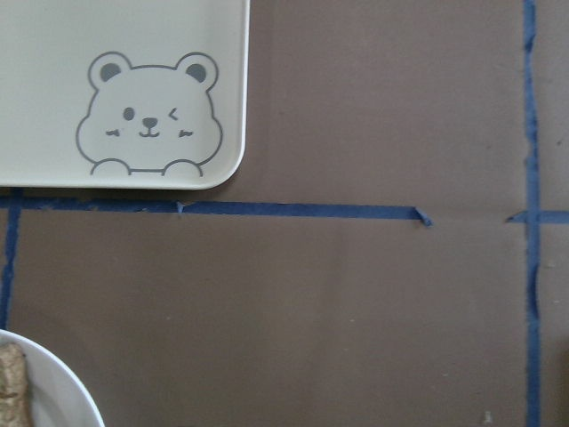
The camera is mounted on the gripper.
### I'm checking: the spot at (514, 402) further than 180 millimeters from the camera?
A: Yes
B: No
A

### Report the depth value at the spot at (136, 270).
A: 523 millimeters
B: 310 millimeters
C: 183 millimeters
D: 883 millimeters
B

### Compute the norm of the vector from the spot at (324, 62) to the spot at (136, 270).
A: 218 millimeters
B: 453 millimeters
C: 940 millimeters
A

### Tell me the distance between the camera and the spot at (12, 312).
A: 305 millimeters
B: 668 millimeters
A

